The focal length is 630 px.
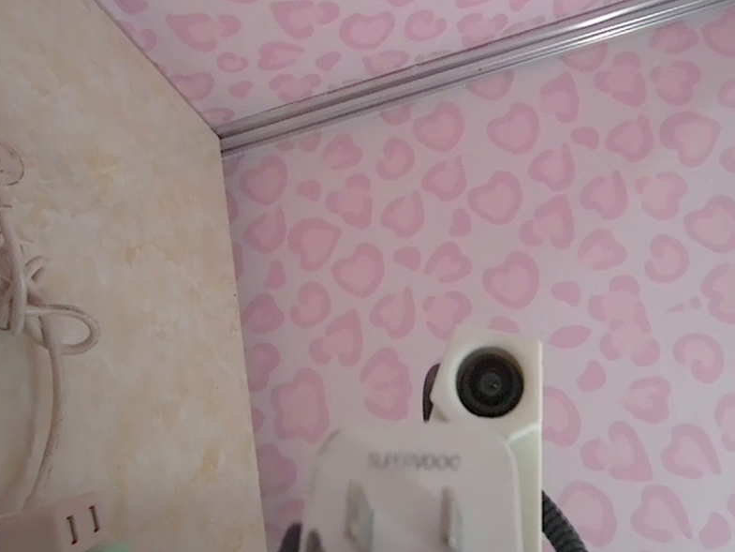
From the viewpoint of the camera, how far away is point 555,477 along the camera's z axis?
2.383ft

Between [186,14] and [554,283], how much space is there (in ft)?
1.711

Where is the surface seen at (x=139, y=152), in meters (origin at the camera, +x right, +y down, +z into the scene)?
(-0.224, -0.116, 0.639)

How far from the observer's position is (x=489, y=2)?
77.3cm

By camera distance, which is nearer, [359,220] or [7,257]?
[7,257]

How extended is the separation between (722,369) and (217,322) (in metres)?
0.588

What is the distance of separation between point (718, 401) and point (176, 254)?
625 mm

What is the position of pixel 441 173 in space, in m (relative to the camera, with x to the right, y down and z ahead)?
(0.103, -0.130, 0.846)

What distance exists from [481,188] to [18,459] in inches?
23.69

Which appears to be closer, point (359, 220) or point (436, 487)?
point (436, 487)

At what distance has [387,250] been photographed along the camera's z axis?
0.838m

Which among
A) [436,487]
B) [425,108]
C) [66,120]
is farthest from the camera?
[425,108]

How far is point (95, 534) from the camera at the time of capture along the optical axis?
33.6 cm

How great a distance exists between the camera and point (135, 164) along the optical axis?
0.629 m

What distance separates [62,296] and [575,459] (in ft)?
1.841

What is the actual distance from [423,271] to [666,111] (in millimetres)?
375

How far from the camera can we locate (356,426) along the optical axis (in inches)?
3.62

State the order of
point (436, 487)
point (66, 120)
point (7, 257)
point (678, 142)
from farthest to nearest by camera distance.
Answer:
point (678, 142), point (66, 120), point (7, 257), point (436, 487)

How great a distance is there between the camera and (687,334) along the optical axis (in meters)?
0.730

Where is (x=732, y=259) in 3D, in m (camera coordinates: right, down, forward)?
(0.448, -0.019, 0.738)

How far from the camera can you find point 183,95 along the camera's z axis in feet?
2.695

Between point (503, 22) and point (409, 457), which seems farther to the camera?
point (503, 22)

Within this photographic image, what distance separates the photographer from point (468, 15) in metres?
0.789
